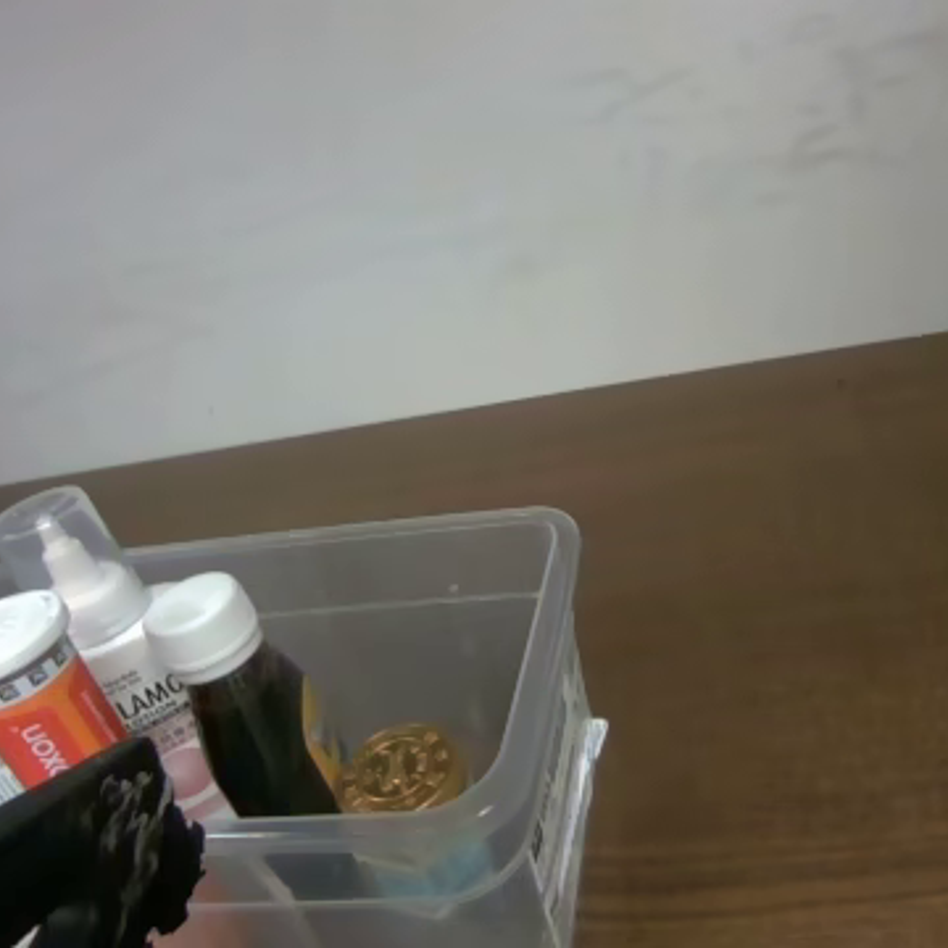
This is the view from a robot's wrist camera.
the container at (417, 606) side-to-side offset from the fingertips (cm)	left by 6
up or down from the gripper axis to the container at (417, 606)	down
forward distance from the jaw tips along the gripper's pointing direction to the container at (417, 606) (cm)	19
